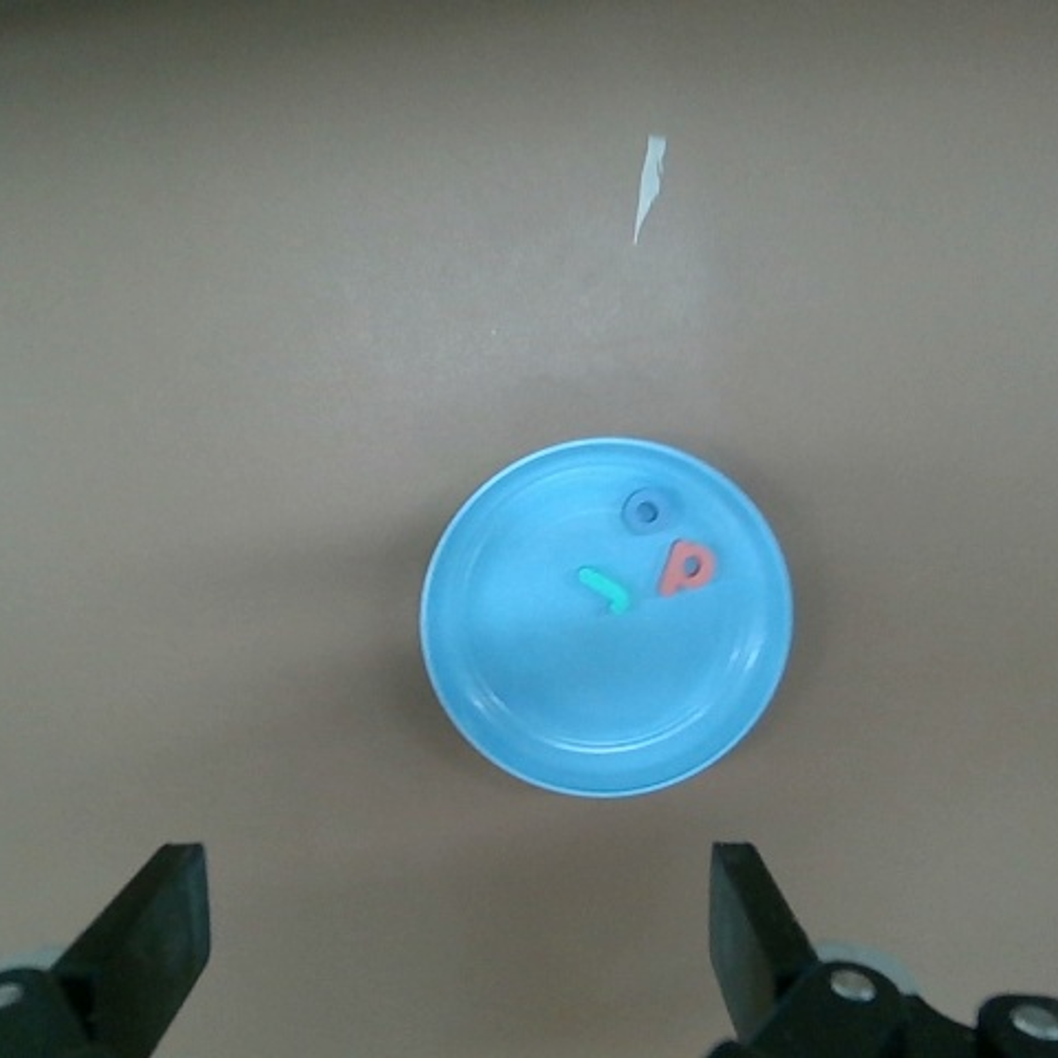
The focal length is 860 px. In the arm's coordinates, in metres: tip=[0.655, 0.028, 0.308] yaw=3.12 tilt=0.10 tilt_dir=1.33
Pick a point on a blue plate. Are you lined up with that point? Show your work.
Blue plate: pixel (510, 682)
Where the gripper would land: (508, 552)
Offset right in the picture ≈ 0.000 m
Offset up in the picture ≈ -0.072 m
Picture right, in the arm's axes = (cos(yaw), sin(yaw)) = (cos(3.12), sin(3.12)) = (-1.000, 0.022)
Picture up, in the arm's axes = (-sin(yaw), cos(yaw)) = (-0.022, -1.000)
Move = offset right · picture right + offset up · picture up = 0.000 · (-1.000, 0.022) + (-0.072) · (-0.022, -1.000) = (0.002, 0.072) m
Target = tip + move = (0.655, 0.028) + (0.002, 0.072) = (0.657, 0.100) m
Distance to move = √(0.002² + 0.072²) = 0.072 m
Lined up (within 0.02 m)? 0.072 ≥ 0.02, so no
